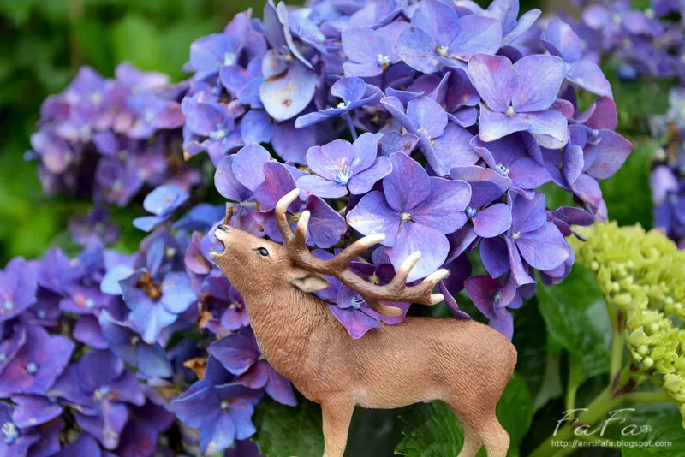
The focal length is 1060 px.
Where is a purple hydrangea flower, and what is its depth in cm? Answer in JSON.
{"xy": [413, 214], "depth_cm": 38.3}
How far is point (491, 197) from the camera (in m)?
0.394
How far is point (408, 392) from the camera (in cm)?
38.9
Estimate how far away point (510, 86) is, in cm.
41.2
